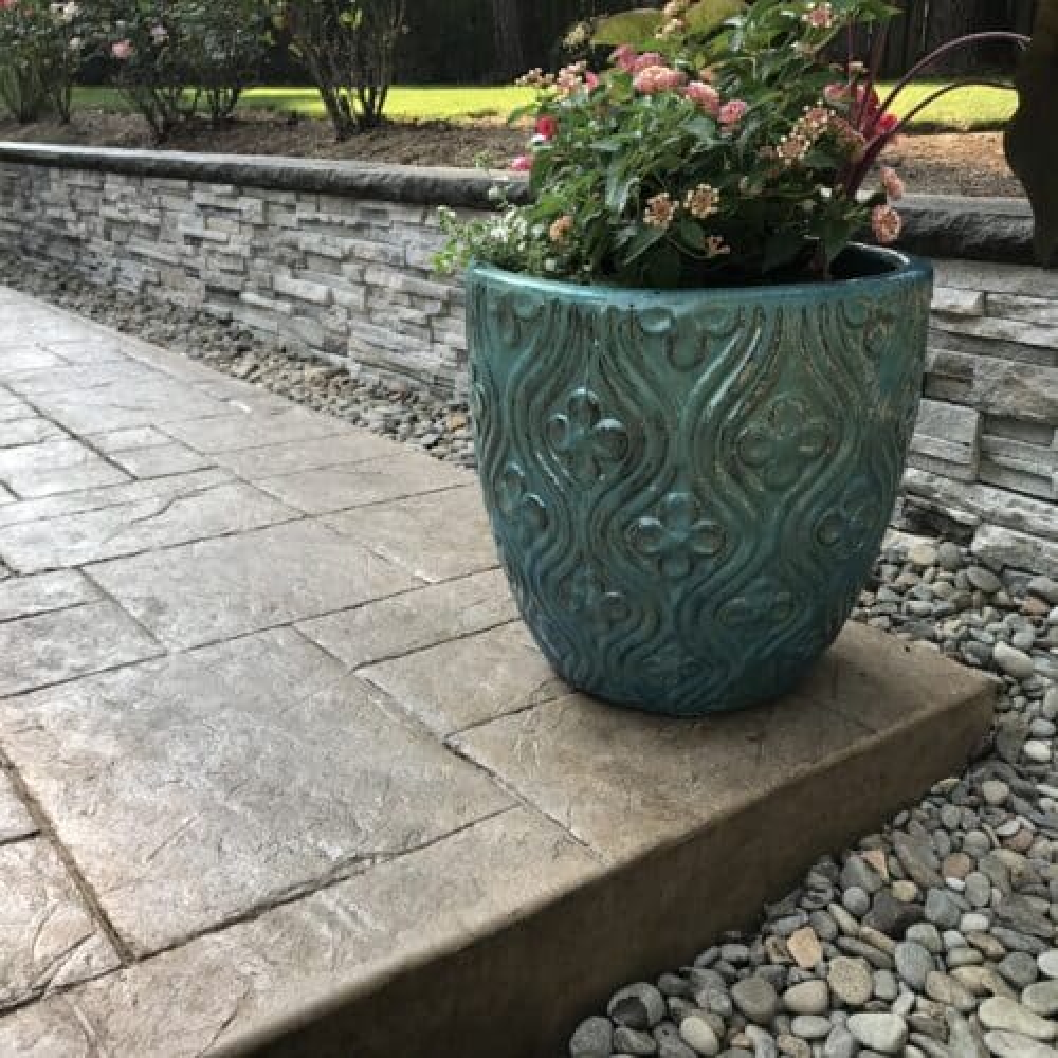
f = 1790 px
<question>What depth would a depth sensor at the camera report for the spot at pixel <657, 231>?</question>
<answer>About 172 centimetres.</answer>
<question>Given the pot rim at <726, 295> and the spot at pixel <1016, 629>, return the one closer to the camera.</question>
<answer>The pot rim at <726, 295>.</answer>
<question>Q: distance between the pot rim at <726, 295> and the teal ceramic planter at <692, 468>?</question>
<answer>About 17 centimetres.</answer>
